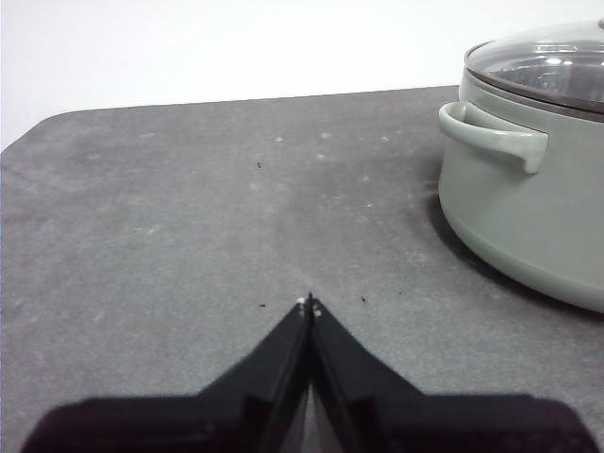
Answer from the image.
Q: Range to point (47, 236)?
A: 39.4 cm.
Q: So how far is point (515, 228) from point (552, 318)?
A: 6.8 cm.
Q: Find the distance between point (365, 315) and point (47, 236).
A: 30.0 cm.
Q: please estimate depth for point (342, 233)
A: 38.4 cm.
